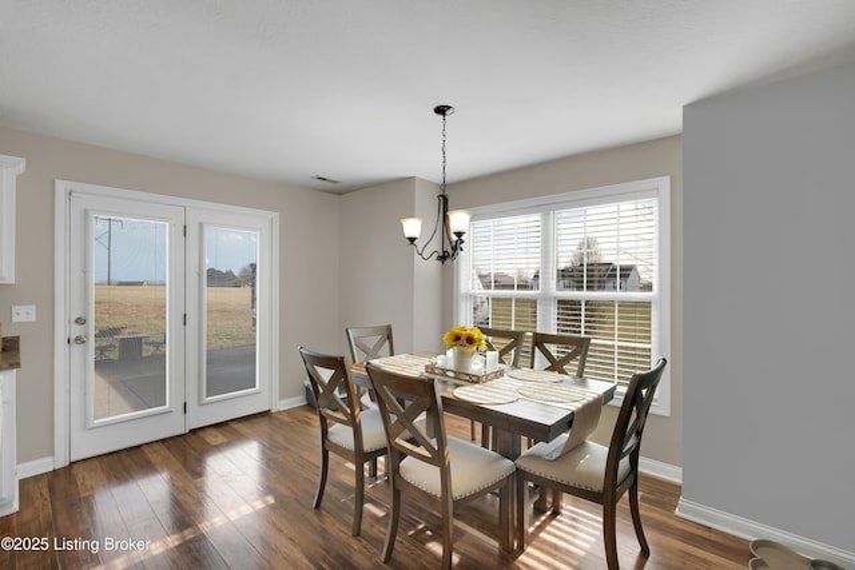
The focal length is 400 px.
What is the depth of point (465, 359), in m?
2.56
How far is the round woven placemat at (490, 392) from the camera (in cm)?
223.7
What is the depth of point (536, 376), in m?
2.64
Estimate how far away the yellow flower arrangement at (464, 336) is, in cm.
253.5
